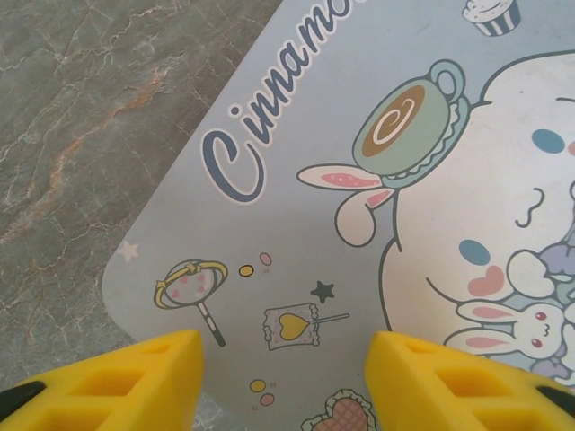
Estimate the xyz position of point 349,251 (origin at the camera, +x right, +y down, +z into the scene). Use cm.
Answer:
(2.5, 1.3, 13.1)

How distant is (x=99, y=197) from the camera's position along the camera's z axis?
18.6cm

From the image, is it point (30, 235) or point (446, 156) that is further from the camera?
point (30, 235)

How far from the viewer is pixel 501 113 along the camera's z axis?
0.130 metres

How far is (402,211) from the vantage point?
0.426ft

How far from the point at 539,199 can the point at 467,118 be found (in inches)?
1.51

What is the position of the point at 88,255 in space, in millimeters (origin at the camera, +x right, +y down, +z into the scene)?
(-102, 21, 184)

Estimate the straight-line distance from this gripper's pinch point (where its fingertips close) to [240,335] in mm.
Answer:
44

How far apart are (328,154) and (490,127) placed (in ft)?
0.198

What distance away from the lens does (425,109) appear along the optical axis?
0.439 ft

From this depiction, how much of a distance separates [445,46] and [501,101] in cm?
3.0

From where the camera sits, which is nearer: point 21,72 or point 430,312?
point 430,312

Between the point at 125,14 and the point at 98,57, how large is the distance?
0.028 meters

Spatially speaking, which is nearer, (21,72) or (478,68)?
(478,68)

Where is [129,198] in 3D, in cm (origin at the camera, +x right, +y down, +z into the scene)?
(-8.0, -0.9, 18.4)

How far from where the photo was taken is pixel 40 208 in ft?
0.625

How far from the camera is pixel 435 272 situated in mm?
125

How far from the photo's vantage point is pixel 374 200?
0.132 metres

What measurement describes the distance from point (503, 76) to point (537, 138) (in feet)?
0.087

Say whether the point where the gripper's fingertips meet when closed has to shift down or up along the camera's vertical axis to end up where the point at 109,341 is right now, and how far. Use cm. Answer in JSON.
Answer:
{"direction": "down", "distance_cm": 2.9}

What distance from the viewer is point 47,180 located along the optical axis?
192 millimetres

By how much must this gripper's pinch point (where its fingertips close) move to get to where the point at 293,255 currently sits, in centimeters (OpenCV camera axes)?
(0.3, -2.0, 4.1)

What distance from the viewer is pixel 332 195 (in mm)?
135

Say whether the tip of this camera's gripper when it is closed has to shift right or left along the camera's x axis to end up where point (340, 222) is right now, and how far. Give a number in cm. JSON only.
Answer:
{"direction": "right", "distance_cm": 2.1}
